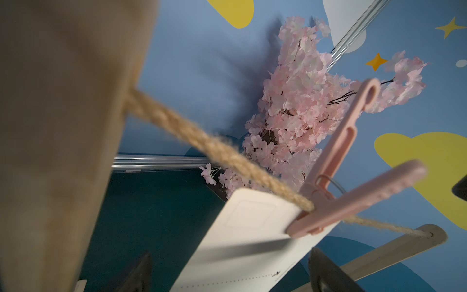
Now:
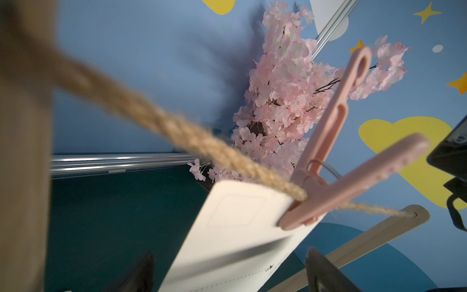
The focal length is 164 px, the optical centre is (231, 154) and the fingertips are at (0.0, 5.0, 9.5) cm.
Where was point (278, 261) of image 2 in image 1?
[285, 269]
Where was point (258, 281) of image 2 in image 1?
[264, 286]
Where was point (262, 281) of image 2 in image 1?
[267, 287]
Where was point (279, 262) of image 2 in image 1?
[285, 269]
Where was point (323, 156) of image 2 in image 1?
[332, 172]
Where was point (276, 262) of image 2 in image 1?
[283, 269]
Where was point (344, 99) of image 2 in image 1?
[353, 122]
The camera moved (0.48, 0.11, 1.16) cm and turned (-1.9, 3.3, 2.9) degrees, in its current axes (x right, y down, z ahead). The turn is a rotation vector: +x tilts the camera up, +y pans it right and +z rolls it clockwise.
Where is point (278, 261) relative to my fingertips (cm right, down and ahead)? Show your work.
In image 1: (285, 269)
Lens distortion: small
Without the rotation = (285, 269) rotated by (1.9, -3.3, -2.9) degrees = (279, 257)
Disparity in y = 257 - 261 = -4 px, too small to triangulate
Estimated depth ≈ 12.6 cm
Right of the camera ≈ 3.7 cm
Down from the camera ≈ 7.7 cm
From the fingertips = (right, down, depth) - fingertips = (3.7, 7.7, 12.6) - (0.0, 5.0, 9.5) = (3.7, 2.7, 3.1) cm
Between the fingers? no
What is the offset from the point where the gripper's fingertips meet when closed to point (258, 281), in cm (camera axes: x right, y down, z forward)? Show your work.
In image 1: (264, 286)
Lens distortion: small
Without the rotation = (264, 286) rotated by (1.9, -3.3, -2.9) degrees = (260, 274)
Disparity in y = 274 - 281 = -7 px, too small to triangulate
Estimated depth ≈ 13.3 cm
Right of the camera ≈ 2.2 cm
Down from the camera ≈ 9.6 cm
From the fingertips = (right, down, depth) - fingertips = (2.2, 9.6, 13.3) - (0.0, 5.0, 9.5) = (2.2, 4.6, 3.8) cm
Between the fingers? no
